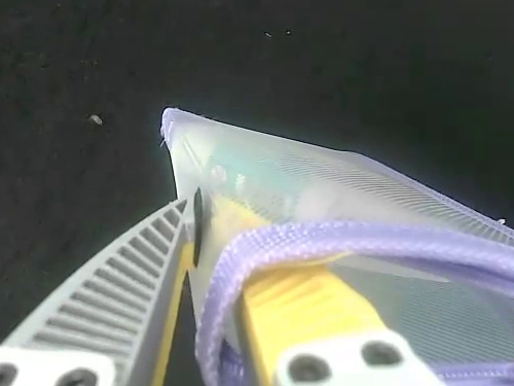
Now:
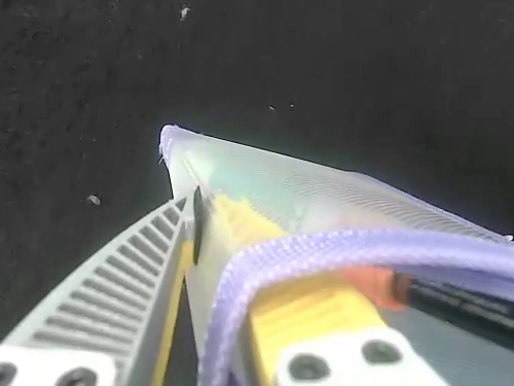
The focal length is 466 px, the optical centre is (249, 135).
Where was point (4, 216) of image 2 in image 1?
[11, 134]
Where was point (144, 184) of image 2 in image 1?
[145, 105]
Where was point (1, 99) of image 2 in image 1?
[4, 21]
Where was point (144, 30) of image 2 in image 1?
out of view
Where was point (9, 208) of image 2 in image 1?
[16, 126]
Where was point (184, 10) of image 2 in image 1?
out of view
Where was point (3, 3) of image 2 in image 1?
out of view
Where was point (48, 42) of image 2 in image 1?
out of view
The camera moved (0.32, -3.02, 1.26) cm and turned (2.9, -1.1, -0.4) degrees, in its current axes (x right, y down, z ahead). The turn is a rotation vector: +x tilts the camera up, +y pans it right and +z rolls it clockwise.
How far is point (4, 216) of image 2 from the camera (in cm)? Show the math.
In image 1: (11, 134)
Lens distortion: small
With the camera's turn undone = (11, 134) rotated by (-2.9, 1.1, 0.4) degrees = (22, 156)
Disparity in y = 156 − 216 = -60 px
Pixels from centre = 156 − 135 = 21 px
Depth = (focal length × move down − pixels from centre × move ahead) ÷ disparity = (466 × (-3.02) − 21 × 1.26) ÷ (-60) = (-1407.32 − 26.46) ÷ (-60) = -1433.78 ÷ (-60) = 23.9 cm
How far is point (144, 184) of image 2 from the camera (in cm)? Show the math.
In image 1: (145, 105)
Lens distortion: small
With the camera's turn undone = (145, 105) rotated by (-2.9, 1.1, 0.4) degrees = (155, 128)
Disparity in y = 128 − 184 = -56 px
Pixels from centre = 128 − 135 = -7 px
Depth = (focal length × move down − pixels from centre × move ahead) ÷ disparity = (466 × (-3.02) − (-7) × 1.26) ÷ (-56) = (-1407.32 − (-8.82)) ÷ (-56) = -1398.5 ÷ (-56) = 25.0 cm
